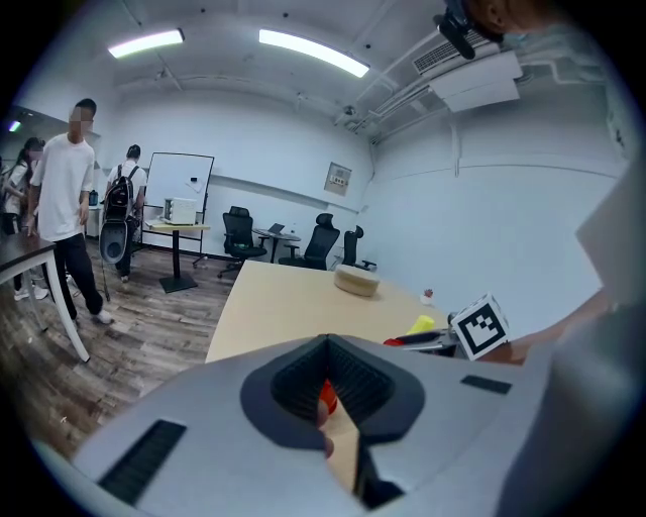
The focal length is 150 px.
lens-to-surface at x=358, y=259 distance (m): 2.9
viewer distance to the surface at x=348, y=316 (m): 0.5
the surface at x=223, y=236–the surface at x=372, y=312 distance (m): 2.8
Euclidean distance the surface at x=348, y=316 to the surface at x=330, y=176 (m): 2.8
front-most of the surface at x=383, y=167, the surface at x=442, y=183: surface at x=442, y=183
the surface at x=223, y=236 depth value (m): 2.4
